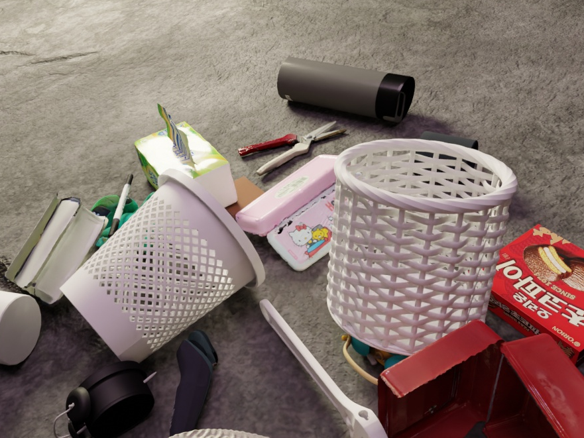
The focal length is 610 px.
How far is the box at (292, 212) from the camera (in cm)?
91.4
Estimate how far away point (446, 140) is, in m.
0.91
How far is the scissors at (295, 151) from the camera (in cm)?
107.4
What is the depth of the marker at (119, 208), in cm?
92.4
